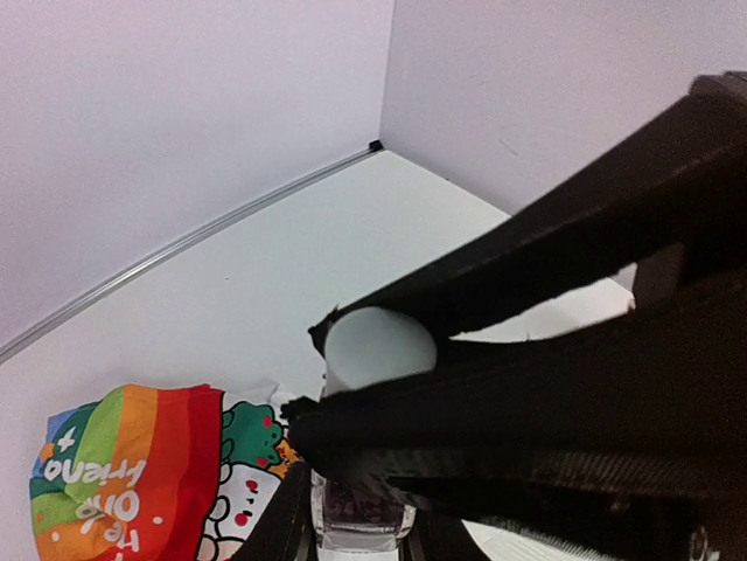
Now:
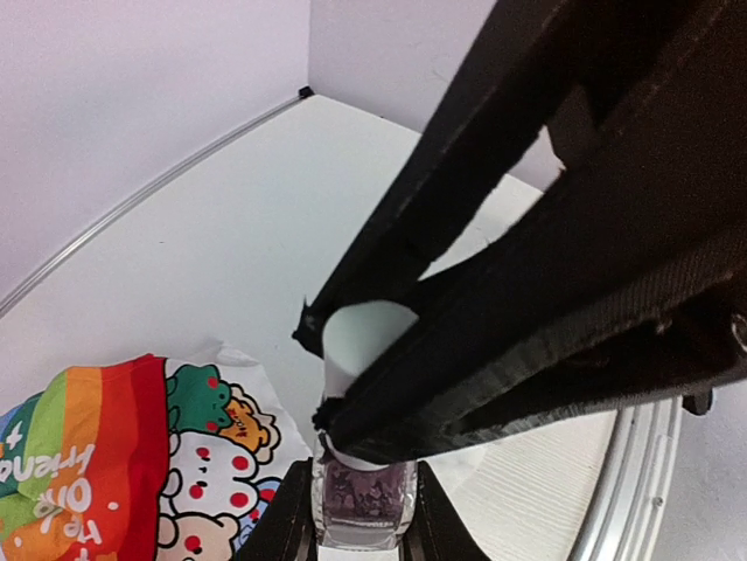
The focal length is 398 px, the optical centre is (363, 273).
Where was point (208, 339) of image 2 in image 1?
[264, 379]
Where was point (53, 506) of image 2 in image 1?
[96, 510]
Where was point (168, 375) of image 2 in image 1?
[225, 409]
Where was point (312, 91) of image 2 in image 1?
[382, 146]
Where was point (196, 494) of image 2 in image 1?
[241, 522]
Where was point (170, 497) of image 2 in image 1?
[216, 521]
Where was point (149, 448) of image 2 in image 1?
[200, 473]
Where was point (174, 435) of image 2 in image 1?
[226, 465]
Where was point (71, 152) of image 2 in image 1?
[149, 180]
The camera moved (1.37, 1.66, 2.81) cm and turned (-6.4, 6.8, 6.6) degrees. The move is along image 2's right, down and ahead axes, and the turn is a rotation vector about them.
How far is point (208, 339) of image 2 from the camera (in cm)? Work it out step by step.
In image 1: (264, 379)
Lens distortion: too large to triangulate
Depth: about 40.7 cm
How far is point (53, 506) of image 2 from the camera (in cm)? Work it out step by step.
In image 1: (96, 510)
Lens distortion: too large to triangulate
Depth: about 19.9 cm
